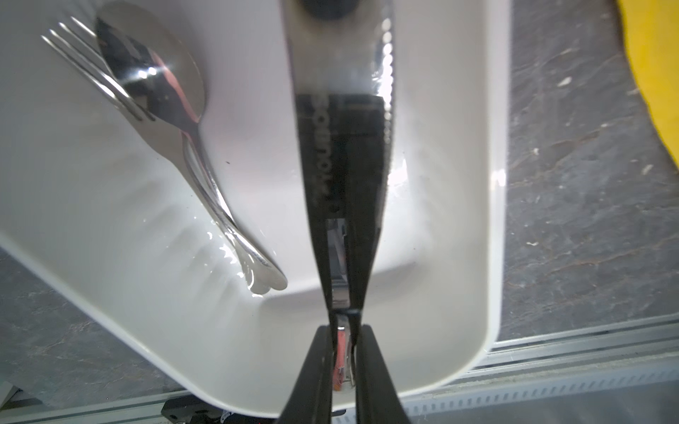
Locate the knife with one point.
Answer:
(341, 55)

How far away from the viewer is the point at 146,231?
0.122 m

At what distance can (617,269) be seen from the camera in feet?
0.628

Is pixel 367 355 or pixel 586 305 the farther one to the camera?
pixel 586 305

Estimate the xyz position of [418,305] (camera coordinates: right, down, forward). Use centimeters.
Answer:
(5.1, 6.5, 16.2)

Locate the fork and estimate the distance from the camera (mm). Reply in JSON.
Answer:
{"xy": [84, 62], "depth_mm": 106}

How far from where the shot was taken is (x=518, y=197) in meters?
0.155

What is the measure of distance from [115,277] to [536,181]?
9.14 inches

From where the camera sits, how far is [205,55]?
0.359 ft

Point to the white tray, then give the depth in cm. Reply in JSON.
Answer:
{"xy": [492, 184], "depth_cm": 7.4}

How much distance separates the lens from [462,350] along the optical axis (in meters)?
0.128

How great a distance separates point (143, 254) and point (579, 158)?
25.0 centimetres

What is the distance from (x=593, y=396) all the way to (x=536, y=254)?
27.1 cm

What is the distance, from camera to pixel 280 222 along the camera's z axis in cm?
15.5

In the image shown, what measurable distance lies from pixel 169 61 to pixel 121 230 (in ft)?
0.253

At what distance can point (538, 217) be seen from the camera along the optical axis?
0.163 metres

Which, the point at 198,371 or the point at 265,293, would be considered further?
the point at 265,293

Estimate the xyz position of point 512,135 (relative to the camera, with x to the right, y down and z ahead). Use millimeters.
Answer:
(96, -37, 135)

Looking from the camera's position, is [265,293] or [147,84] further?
[265,293]

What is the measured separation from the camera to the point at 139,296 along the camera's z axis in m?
0.112
